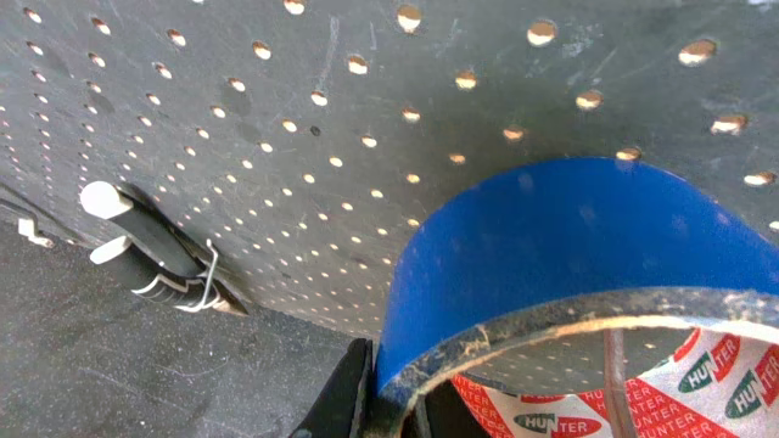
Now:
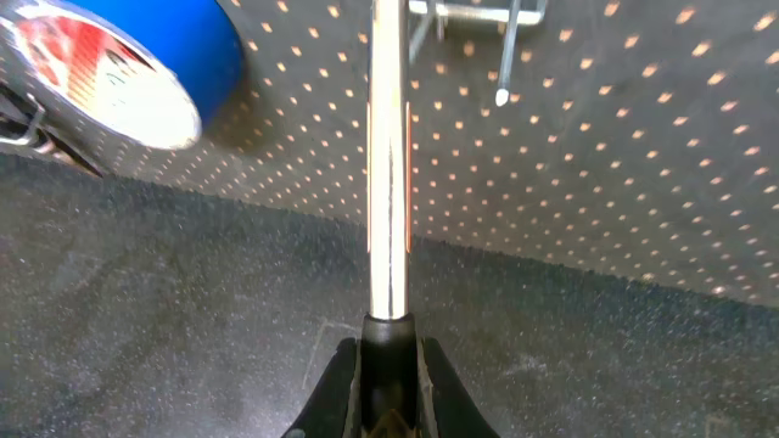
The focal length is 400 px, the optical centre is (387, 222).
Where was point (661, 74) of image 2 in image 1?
out of view
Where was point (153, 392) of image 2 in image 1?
out of view
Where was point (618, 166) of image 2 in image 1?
out of view
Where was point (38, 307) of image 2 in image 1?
out of view
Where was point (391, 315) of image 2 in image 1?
moved
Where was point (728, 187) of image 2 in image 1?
out of view
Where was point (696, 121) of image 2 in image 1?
out of view
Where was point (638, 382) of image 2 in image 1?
out of view
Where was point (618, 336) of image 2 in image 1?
out of view
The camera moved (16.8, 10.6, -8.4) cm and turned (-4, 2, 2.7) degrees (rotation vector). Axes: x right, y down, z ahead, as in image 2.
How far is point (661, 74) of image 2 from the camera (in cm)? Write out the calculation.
In image 1: out of view, so can't triangulate
Depth: about 16.7 cm
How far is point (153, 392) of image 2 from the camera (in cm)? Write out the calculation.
In image 1: out of view, so can't triangulate
Depth: about 33.8 cm
